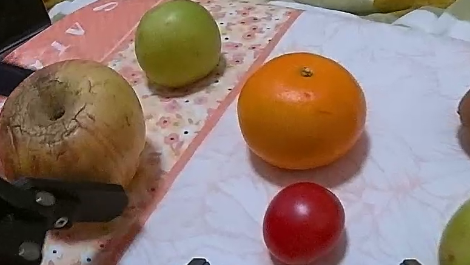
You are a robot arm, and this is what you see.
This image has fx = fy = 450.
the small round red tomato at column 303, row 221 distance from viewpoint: 6.6 inches
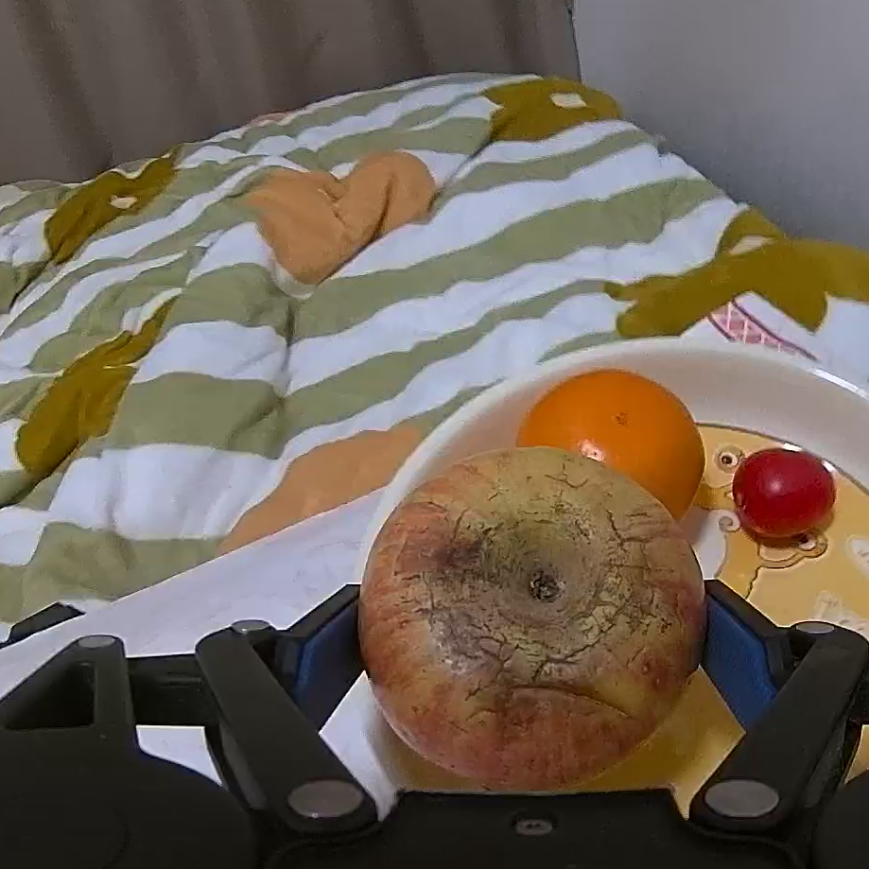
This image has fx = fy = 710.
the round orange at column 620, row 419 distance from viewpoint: 8.0 inches
